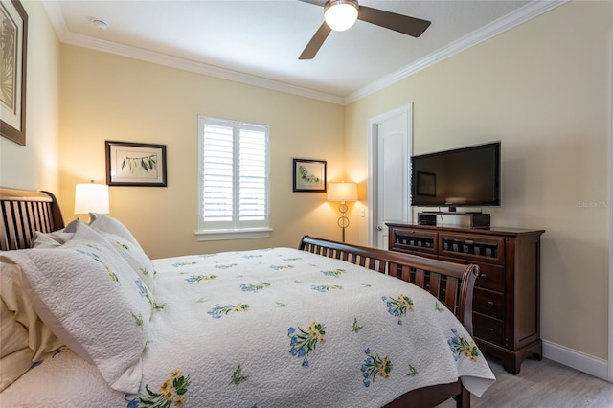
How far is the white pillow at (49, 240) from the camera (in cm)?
127.7
